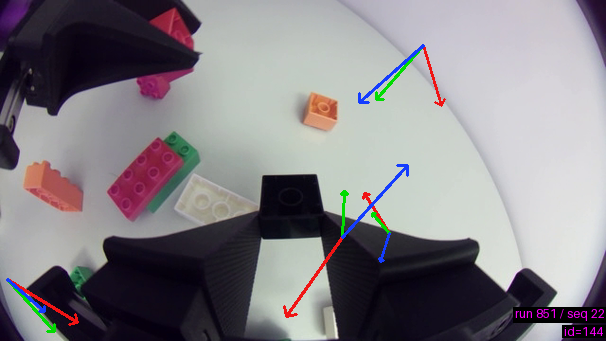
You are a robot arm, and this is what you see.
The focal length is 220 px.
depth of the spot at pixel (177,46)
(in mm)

The spot at pixel (177,46) sits about 81 millimeters away.

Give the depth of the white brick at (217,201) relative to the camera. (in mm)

Somewhere near 148 millimeters.

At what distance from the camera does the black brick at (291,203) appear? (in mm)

It's roughly 119 millimeters from the lens.

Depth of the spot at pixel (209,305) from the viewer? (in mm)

Looks like 40 millimeters.

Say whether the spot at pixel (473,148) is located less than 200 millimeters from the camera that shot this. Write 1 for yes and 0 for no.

0

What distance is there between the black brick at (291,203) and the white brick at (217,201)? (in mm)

Approximately 62 millimeters.

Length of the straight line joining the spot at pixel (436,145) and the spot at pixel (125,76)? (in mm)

~374 millimeters

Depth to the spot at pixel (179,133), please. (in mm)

184 millimeters or so.

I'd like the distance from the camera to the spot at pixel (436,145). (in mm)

Approximately 290 millimeters.

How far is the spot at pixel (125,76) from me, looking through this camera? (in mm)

I'd say 70 millimeters.

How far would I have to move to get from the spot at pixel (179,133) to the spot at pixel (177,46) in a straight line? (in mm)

Straight line: 120 millimeters.

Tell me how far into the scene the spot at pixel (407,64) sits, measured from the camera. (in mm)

Approximately 398 millimeters.

